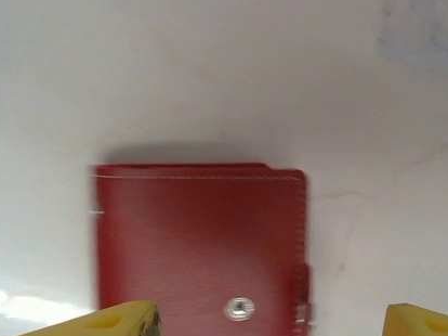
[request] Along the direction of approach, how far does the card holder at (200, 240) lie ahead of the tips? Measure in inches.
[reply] 2.3
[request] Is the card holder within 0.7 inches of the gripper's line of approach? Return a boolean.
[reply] False
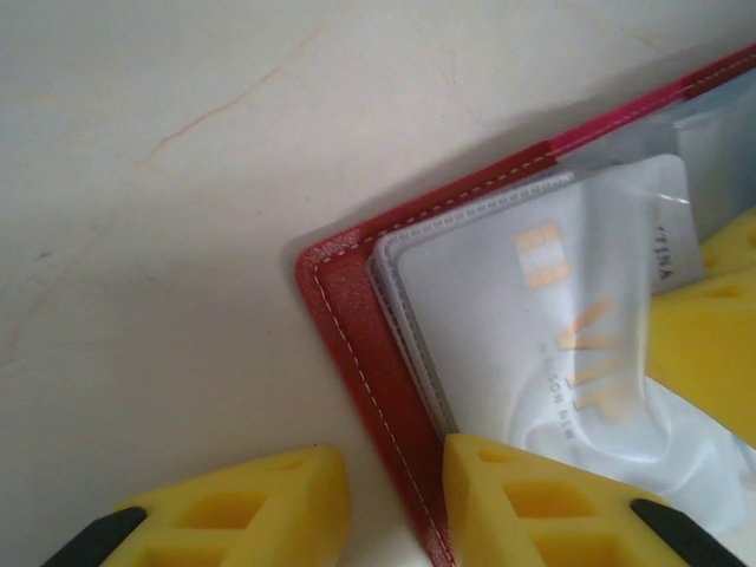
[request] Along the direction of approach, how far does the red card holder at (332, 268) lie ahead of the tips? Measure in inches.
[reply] 0.4
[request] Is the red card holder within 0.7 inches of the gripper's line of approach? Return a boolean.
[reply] False
